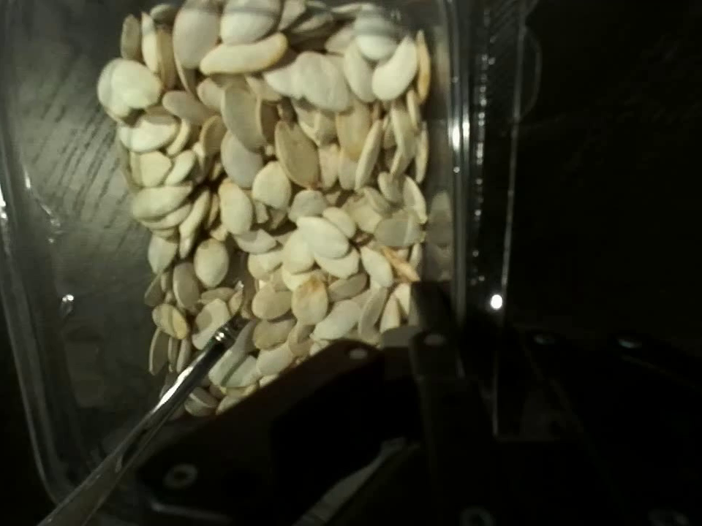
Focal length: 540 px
- checking depth order, the surface at (55, 444) or the surface at (692, 74) nearer the camera?
- The surface at (692, 74)
- Give the pixel coordinates of any seeds.
- (322, 237)
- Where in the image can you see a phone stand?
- No phone stand in this image
